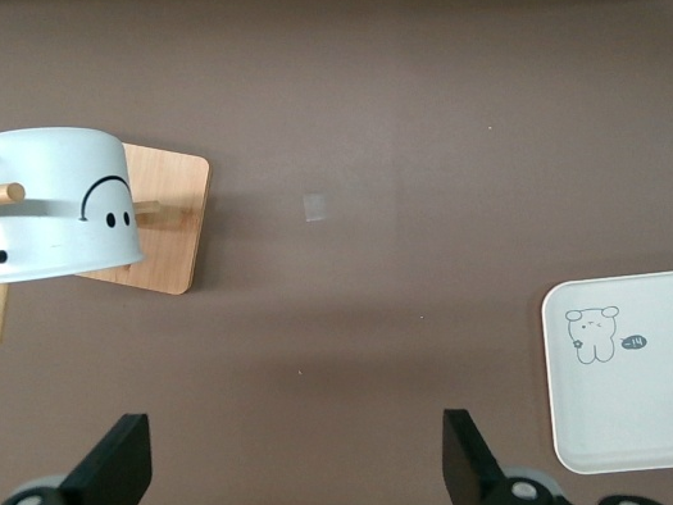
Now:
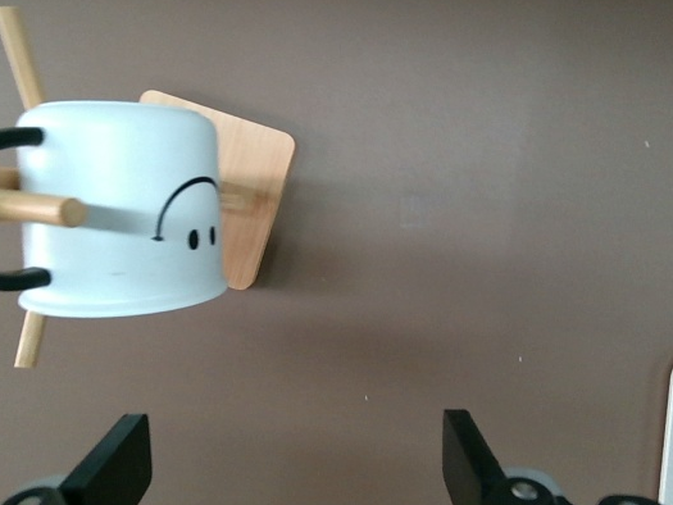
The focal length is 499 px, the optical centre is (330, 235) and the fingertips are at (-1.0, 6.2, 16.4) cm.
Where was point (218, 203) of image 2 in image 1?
[129, 197]
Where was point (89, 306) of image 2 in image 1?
[37, 271]
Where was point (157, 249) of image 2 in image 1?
[83, 227]
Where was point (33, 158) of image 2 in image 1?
out of view
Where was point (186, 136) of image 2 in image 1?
[97, 146]
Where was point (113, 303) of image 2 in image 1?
[55, 266]
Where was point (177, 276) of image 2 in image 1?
[102, 246]
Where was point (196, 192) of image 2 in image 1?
[109, 186]
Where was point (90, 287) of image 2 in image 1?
[37, 257]
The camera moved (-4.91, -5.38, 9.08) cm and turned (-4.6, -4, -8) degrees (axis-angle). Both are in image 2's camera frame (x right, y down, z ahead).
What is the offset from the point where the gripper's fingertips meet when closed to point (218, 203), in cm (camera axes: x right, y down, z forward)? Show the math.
Same point in image 1: (129, 197)
Lens distortion: small
With the camera's turn undone = (129, 197) rotated by (4.6, 4, 8) degrees = (176, 133)
Disparity in y = 133 − 203 = -70 px
Pixels from centre = 133 − 235 = -102 px
Depth = (focal length × move down − pixels from centre × move ahead) / disparity = (499 × (-5.38) − (-102) × 9.08) / (-70) = (-2684.62 − (-926.16)) / (-70) = -1758.46 / (-70) = 25.1 cm
Right of the camera = (x − centre x) × depth / focal length = (218 − 330) × 25.1 / 499 = -5.6 cm
Down from the camera = (y − centre y) × depth / focal length = (203 − 235) × 25.1 / 499 = -1.6 cm
From the fingertips = (right, down, depth) − fingertips = (-5.6, -1.6, 25.1) − (-1.0, 6.2, 16.4) = (-4.6, -7.8, 8.7) cm
Between the fingers? no
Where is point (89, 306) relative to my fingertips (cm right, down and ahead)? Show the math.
Same point in image 1: (37, 271)
Lens distortion: small
With the camera's turn undone = (37, 271) rotated by (4.6, 4, 8) degrees = (83, 193)
Disparity in y = 193 − 306 = -113 px
Pixels from centre = 193 − 235 = -42 px
Depth = (focal length × move down − pixels from centre × move ahead) / disparity = (499 × (-5.38) − (-42) × 9.08) / (-113) = (-2684.62 − (-381.36)) / (-113) = -2303.26 / (-113) = 20.4 cm
Right of the camera ≈ -10.0 cm
Down from the camera ≈ 3.0 cm
From the fingertips = (right, down, depth) − fingertips = (-10.0, 3.0, 20.4) − (-1.0, 6.2, 16.4) = (-9.0, -3.2, 4.0) cm
Between the fingers? no
